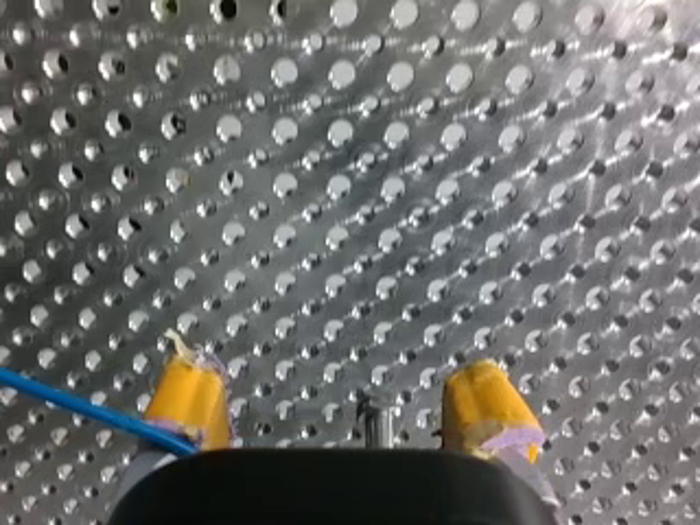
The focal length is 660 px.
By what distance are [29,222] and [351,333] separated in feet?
0.439

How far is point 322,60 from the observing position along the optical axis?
22.9 cm

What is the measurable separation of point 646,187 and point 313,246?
12.2 centimetres

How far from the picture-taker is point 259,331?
0.875 feet

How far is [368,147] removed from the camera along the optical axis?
0.783 feet

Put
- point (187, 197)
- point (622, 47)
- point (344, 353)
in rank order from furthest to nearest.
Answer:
point (344, 353) → point (187, 197) → point (622, 47)

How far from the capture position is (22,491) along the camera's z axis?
0.983 feet

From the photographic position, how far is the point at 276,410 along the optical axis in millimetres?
281

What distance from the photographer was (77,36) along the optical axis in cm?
22.7

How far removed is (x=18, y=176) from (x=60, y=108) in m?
0.033

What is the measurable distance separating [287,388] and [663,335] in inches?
5.98

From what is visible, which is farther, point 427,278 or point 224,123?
point 427,278

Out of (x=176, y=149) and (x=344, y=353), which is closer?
(x=176, y=149)

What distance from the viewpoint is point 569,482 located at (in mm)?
290

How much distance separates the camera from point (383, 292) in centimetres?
26.1

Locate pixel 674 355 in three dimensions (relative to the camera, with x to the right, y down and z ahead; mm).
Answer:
(129, 37, 267)

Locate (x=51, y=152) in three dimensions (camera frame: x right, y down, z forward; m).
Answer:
(-0.111, -0.041, 0.243)
